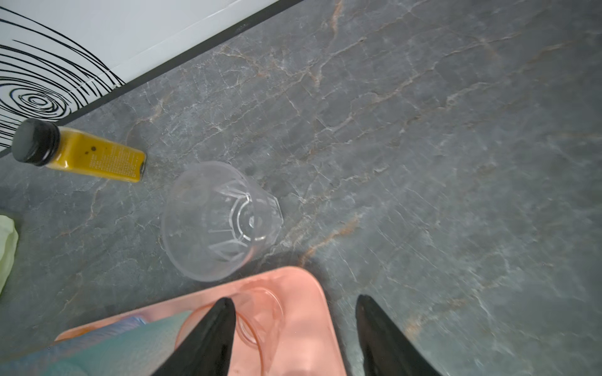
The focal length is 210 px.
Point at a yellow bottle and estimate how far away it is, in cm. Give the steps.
Location: (66, 149)
Edges: (74, 172), (83, 132)
Size in pixels = √((83 − 74)² + (172 − 132)²) = 41 px
Actual size ≈ 4.1 cm
Distance = focal length × actual size / size in pixels = 210 × 4.1 / 41 = 21.0 cm
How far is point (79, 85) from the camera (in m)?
0.350
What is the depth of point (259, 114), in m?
0.263
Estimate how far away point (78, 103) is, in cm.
37.7
